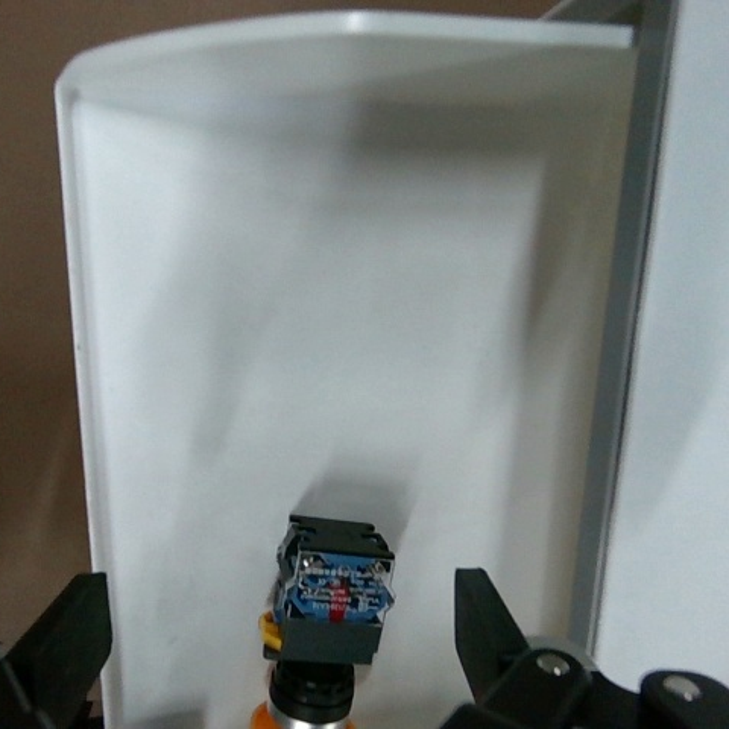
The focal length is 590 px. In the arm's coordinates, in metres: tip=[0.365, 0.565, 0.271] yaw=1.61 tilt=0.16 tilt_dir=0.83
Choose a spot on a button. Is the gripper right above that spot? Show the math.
Button: pixel (333, 593)
Spot straight below the gripper: (269, 463)
Offset right in the picture ≈ 0.023 m
Offset up in the picture ≈ -0.045 m
Picture right, in the arm's axes = (cos(yaw), sin(yaw)) = (cos(1.61), sin(1.61)) = (-0.039, 0.999)
Picture up, in the arm's axes = (-sin(yaw), cos(yaw)) = (-0.999, -0.039)
Move = offset right × picture right + offset up × picture up = 0.023 × (-0.039, 0.999) + (-0.045) × (-0.999, -0.039) = (0.044, 0.025) m
Target = tip + move = (0.365, 0.565) + (0.044, 0.025) = (0.409, 0.590) m
Distance to move = √(0.044² + 0.025²) = 0.051 m
Lined up (within 0.02 m)? 0.051 ≥ 0.02, so no
